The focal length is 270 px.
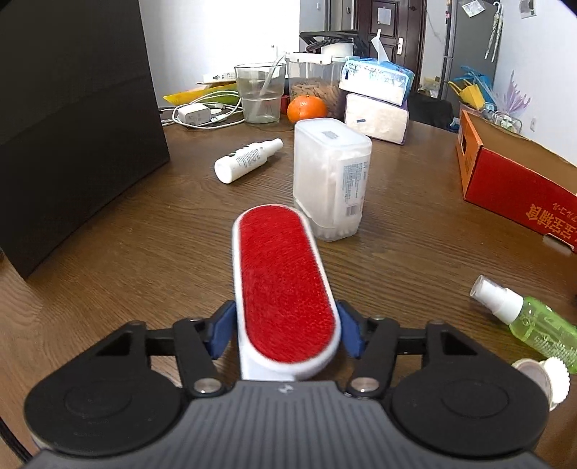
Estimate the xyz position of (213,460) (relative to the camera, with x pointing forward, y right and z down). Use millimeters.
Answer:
(35, -13, 40)

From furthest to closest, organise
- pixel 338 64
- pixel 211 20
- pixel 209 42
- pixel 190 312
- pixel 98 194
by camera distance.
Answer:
pixel 209 42 > pixel 211 20 > pixel 338 64 > pixel 98 194 > pixel 190 312

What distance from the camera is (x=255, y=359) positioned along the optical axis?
112 millimetres

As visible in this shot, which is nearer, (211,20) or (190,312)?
(190,312)

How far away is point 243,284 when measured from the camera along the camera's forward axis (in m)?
0.14

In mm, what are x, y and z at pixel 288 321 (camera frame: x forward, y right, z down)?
(127, 1, 39)

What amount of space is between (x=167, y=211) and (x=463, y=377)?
0.888 feet

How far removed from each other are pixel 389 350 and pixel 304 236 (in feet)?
0.36

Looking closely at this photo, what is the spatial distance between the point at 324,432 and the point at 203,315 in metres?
0.14

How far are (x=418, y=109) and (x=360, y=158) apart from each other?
162.5 centimetres

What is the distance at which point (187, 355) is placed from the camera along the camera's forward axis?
0.07 meters

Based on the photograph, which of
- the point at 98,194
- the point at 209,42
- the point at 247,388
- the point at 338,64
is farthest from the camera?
the point at 209,42

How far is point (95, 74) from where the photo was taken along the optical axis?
0.19m

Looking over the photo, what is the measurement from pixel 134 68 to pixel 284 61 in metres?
0.28

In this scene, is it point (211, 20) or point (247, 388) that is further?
point (211, 20)

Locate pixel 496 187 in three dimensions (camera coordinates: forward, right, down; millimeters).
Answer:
(236, 239, -60)

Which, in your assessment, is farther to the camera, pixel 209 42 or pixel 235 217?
pixel 209 42

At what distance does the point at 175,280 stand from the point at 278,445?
170 millimetres

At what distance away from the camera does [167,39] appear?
2.49 metres

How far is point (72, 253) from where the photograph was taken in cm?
20.9

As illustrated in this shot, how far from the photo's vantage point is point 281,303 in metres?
0.14

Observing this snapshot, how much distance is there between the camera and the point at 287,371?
108mm

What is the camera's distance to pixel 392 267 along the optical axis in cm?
19.9
